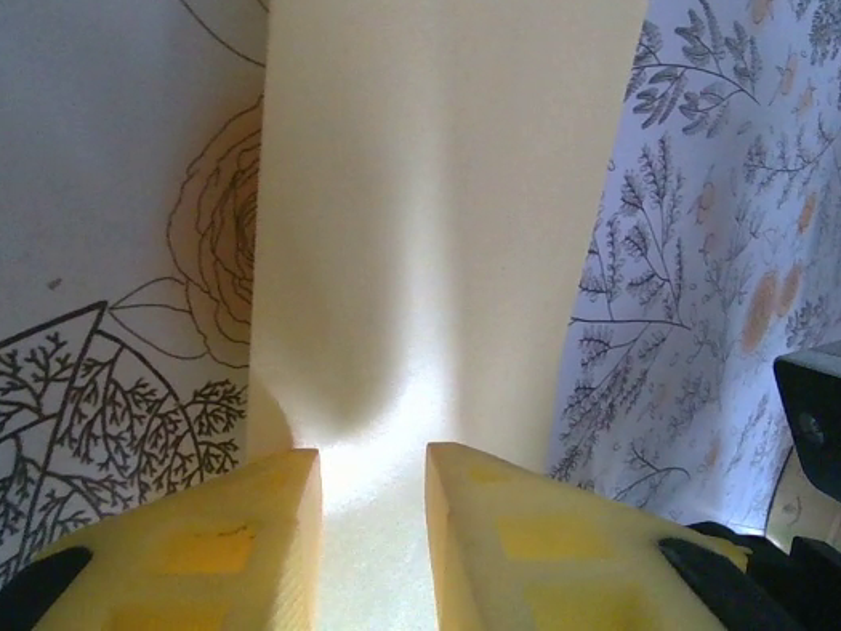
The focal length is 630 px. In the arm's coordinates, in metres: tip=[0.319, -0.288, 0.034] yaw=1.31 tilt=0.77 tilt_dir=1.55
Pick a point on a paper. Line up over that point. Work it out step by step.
Paper: pixel (454, 151)
Where the gripper would land: (311, 434)
Gap right in the picture ≈ 0.033 m
Gap up in the picture ≈ 0.044 m
Picture right, in the arm's axes = (cos(yaw), sin(yaw)) = (cos(1.31), sin(1.31)) = (0.258, 0.966)
Picture up, in the arm's axes = (-sin(yaw), cos(yaw)) = (-0.966, 0.258)
Move = gap right · picture right + gap up · picture up = 0.033 · (0.258, 0.966) + 0.044 · (-0.966, 0.258) = (-0.034, 0.043) m
Target = tip + move = (0.319, -0.288) + (-0.034, 0.043) = (0.285, -0.245) m
Distance to move = √((-0.034)² + 0.043²) = 0.055 m
Already lined up (within 0.02 m)? 0.055 ≥ 0.02, so no
